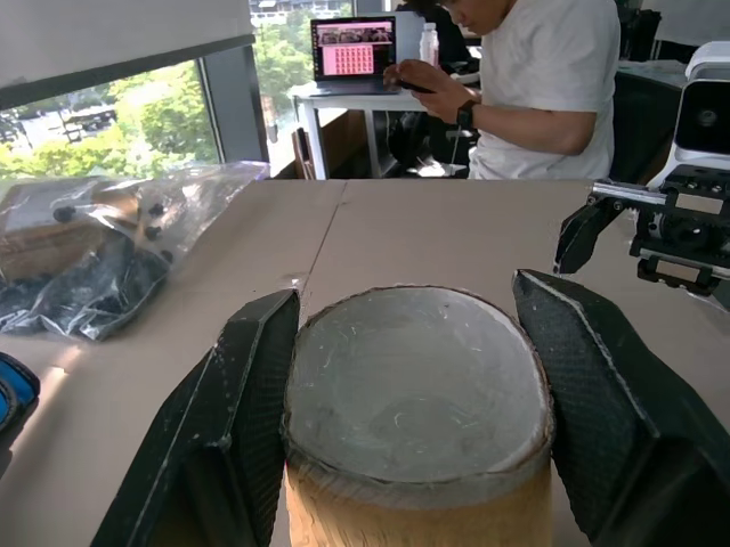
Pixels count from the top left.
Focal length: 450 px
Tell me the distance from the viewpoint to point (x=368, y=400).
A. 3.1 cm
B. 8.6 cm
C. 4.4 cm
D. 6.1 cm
B
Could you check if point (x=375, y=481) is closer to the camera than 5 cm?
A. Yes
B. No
B
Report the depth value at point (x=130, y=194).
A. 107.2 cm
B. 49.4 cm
B
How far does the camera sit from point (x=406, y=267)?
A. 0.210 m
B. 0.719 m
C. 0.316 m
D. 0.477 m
D
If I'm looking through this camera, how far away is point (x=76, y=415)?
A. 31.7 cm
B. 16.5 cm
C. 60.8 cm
A
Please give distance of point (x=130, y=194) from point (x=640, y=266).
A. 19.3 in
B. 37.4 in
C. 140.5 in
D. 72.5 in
A
